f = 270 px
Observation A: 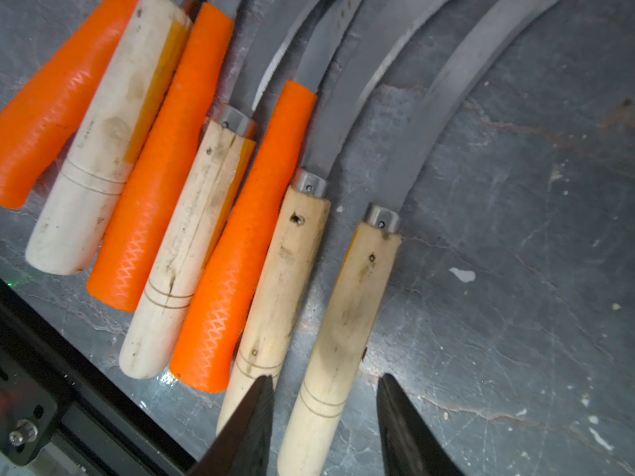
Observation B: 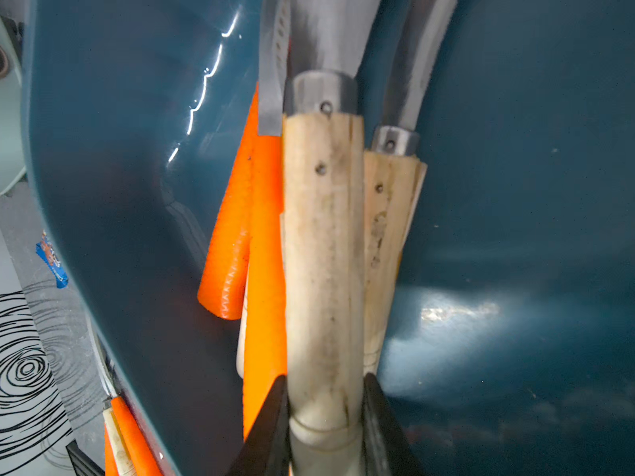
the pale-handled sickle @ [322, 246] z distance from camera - 2.7 inches
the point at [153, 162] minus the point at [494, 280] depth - 2.8 inches
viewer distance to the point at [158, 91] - 5.7 inches
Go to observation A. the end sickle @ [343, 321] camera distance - 4.5 inches
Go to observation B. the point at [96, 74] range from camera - 4.9 inches
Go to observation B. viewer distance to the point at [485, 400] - 4.4 inches
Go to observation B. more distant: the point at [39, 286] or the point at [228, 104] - The point at [39, 286]
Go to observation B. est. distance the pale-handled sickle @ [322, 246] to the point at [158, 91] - 5.4 inches
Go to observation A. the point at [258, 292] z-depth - 4.9 inches
